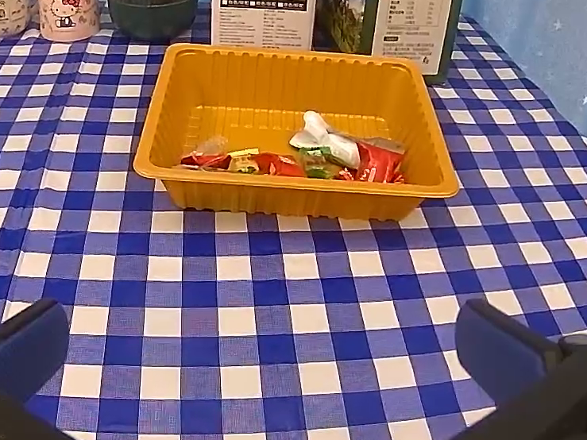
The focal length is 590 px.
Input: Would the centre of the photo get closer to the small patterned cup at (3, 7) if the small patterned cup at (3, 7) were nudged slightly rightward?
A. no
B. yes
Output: B. yes
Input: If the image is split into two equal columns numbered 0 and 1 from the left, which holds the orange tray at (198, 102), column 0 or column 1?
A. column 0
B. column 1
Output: A. column 0
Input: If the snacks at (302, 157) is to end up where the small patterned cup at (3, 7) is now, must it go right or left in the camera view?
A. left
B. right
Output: A. left
